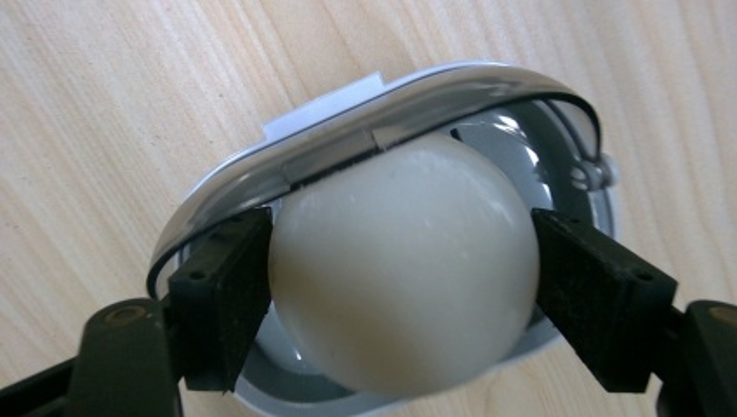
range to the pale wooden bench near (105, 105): 142 millimetres.
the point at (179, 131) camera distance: 145 millimetres.
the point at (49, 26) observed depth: 135 millimetres.
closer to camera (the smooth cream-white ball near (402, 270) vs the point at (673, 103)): The smooth cream-white ball near (402, 270).
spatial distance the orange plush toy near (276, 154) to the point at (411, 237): Not found.
